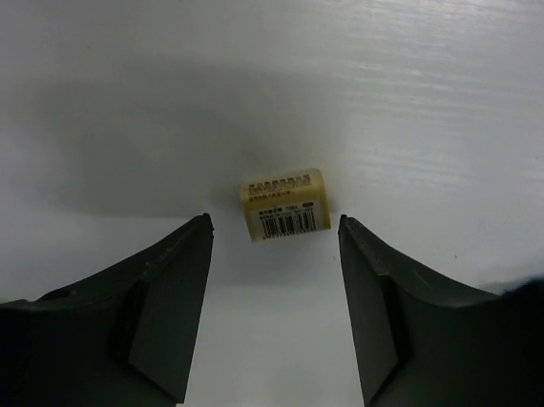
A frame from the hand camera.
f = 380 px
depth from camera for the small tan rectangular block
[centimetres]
The photo places the small tan rectangular block at a depth of 14.2 centimeters.
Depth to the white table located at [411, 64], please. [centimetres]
In camera coordinates, the white table has a depth of 13.1 centimeters.
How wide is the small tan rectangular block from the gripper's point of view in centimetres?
In reality, the small tan rectangular block is 3.2 centimeters wide.
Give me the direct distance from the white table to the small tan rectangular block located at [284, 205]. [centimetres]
The white table and the small tan rectangular block are 6.8 centimeters apart.
